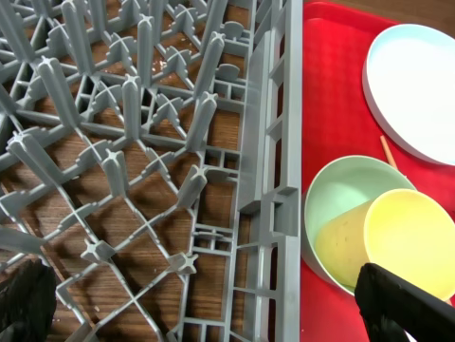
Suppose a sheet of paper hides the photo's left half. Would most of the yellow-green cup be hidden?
no
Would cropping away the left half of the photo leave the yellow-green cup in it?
yes
